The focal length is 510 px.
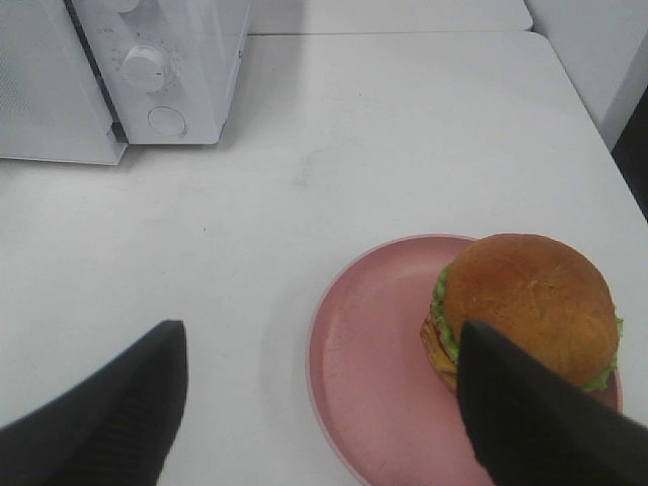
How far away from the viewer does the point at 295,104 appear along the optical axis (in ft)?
1.94

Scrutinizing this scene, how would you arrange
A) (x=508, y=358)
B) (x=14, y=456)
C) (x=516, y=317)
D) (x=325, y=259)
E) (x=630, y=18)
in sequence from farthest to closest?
(x=630, y=18), (x=325, y=259), (x=516, y=317), (x=508, y=358), (x=14, y=456)

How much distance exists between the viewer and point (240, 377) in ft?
1.21

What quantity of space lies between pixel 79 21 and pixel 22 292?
22.9 centimetres

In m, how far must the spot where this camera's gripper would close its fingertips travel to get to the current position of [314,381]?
0.24

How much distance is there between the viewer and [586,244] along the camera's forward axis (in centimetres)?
44.5

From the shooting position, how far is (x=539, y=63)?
2.098 feet

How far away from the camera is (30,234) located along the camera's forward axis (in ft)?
1.53

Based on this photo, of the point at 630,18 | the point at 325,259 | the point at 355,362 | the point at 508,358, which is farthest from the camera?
the point at 630,18

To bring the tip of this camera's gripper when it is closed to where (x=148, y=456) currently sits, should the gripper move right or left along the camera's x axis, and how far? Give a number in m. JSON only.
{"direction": "left", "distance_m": 0.033}

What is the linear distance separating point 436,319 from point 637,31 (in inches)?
14.27

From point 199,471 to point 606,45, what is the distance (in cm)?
55.4

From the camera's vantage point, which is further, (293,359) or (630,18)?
(630,18)

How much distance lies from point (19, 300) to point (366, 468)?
30.6 centimetres

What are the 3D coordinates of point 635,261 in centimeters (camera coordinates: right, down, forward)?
(26.3, 3.2, 43.2)

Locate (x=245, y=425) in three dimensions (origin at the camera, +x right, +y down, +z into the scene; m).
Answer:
(-0.053, 0.137, 0.346)

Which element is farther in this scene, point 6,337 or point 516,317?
point 6,337

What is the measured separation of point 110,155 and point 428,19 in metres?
0.47

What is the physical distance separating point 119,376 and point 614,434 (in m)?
0.08

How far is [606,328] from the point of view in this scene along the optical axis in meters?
0.28

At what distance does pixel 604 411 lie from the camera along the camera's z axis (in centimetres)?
8.0

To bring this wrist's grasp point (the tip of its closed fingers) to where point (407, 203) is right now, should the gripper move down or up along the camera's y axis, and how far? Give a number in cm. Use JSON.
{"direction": "up", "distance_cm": 5.1}

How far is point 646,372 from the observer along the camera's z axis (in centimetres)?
36.6

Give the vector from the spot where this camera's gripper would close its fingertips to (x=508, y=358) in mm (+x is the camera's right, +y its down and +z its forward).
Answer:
(36, -5, -22)

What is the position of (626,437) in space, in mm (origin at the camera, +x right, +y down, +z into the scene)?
(43, 31, 73)

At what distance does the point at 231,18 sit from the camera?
1.869 feet

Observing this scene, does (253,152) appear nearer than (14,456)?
No
